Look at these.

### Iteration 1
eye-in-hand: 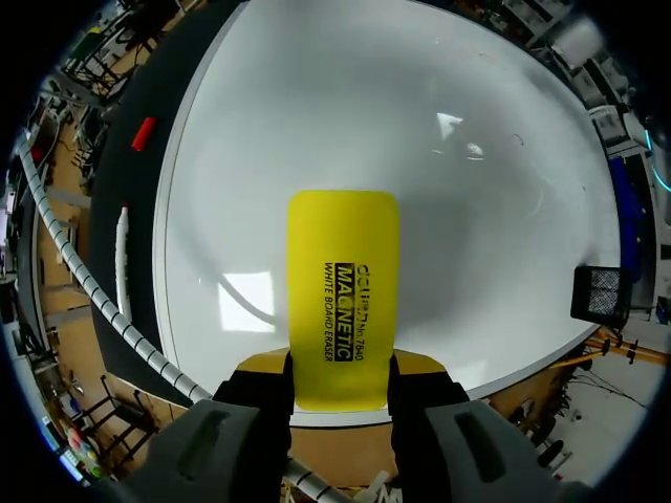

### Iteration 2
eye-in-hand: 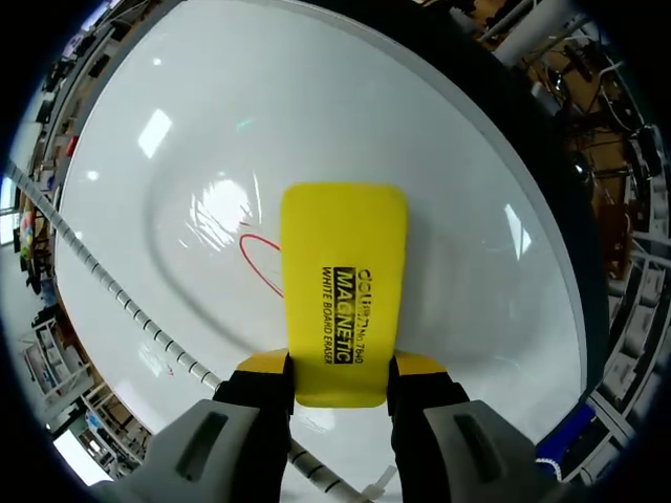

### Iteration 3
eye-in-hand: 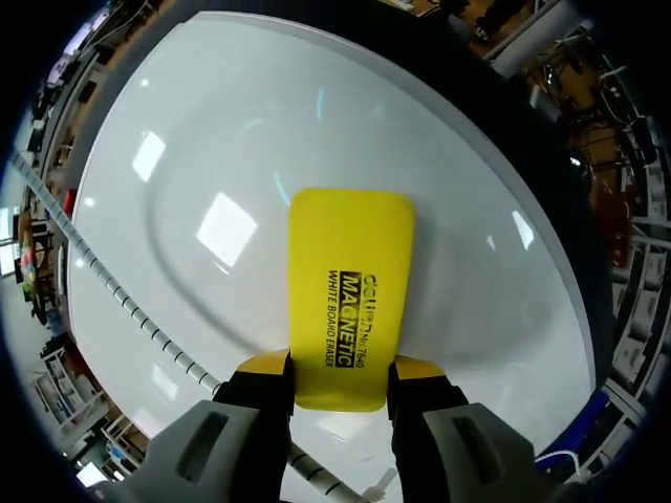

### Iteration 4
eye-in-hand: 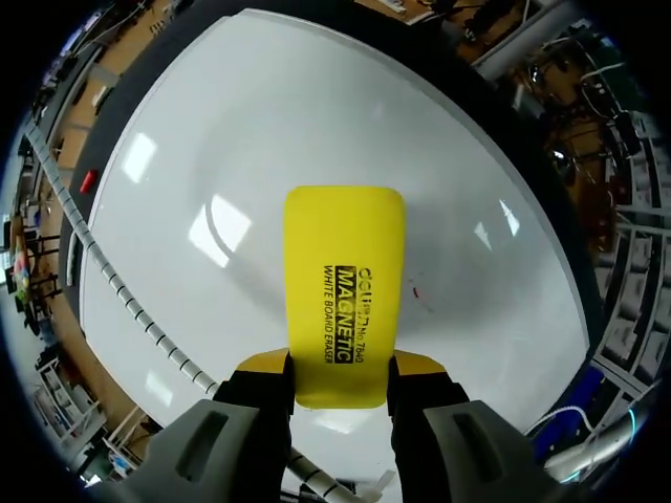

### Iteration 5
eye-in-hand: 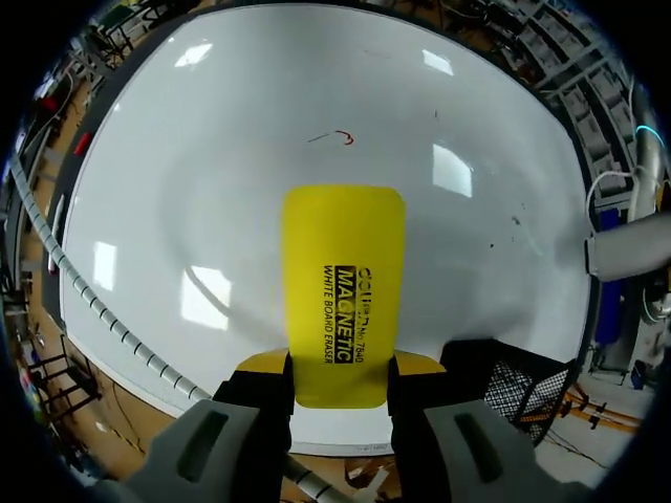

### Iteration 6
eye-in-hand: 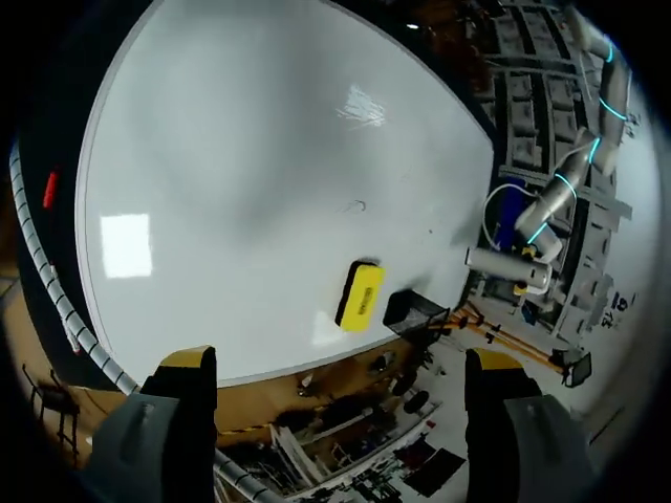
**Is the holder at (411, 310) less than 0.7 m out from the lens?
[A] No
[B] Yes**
[B]

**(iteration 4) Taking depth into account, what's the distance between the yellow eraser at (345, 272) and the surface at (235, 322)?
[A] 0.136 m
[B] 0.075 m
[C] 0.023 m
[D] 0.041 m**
[A]

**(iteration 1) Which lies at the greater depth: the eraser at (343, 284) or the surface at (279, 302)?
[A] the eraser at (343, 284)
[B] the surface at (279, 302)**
[B]

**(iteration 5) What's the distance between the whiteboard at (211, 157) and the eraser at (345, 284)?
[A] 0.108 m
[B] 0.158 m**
[B]

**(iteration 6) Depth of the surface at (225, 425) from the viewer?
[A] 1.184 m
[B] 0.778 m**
[A]

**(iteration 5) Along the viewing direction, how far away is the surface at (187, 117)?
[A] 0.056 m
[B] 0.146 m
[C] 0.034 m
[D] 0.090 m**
[B]

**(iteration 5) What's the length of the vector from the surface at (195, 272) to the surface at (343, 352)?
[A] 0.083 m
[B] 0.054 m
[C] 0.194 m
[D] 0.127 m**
[D]

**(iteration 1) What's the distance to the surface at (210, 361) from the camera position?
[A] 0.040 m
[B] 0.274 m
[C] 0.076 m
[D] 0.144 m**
[D]

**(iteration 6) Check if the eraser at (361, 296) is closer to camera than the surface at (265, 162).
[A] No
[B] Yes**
[A]

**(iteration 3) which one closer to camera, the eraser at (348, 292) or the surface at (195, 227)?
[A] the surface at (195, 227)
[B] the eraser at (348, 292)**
[B]

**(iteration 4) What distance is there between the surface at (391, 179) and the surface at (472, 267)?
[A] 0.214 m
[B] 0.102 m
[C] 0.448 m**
[B]

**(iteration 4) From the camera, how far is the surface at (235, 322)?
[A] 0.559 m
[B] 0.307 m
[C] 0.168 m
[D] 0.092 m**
[C]

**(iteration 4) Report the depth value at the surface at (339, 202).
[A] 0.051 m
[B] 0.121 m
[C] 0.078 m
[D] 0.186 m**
[C]

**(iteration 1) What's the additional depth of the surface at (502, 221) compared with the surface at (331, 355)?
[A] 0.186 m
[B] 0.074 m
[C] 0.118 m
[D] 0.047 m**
[B]

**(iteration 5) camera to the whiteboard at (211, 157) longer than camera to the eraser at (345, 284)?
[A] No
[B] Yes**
[B]

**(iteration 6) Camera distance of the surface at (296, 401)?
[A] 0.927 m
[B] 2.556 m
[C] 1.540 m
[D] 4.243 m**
[C]

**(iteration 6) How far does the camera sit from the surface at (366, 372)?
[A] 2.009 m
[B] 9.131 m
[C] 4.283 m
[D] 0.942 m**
[A]

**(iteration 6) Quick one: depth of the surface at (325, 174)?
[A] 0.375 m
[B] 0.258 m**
[B]

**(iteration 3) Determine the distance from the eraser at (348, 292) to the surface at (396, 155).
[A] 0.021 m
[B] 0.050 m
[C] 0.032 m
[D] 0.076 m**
[D]

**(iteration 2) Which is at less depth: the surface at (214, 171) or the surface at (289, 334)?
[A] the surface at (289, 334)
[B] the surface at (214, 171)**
[A]

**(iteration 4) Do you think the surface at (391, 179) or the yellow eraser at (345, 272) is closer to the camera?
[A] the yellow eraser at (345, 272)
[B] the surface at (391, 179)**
[A]

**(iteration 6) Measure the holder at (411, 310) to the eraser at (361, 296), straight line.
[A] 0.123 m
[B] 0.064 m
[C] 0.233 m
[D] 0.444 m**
[A]

